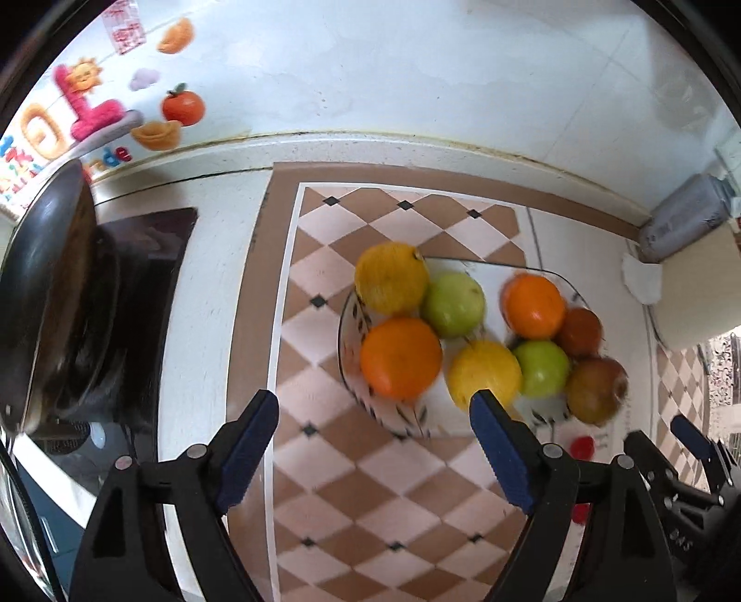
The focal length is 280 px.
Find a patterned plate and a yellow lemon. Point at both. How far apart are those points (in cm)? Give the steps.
Patterned plate: pixel (433, 417), depth ≈ 22.8 cm
Yellow lemon: pixel (392, 279), depth ≈ 19.7 cm
Offset in the image plane ≈ 11.9 cm
Depth offset = 22.8 - 19.7 = 3.1 cm
Straight-line distance = √(offset in the image plane² + depth offset²) = √(11.9² + 3.1²) = 12.3 cm
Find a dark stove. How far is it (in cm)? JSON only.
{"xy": [135, 322], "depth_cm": 24.5}
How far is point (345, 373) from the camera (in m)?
0.222
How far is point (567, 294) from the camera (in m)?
0.259
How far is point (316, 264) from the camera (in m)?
0.278
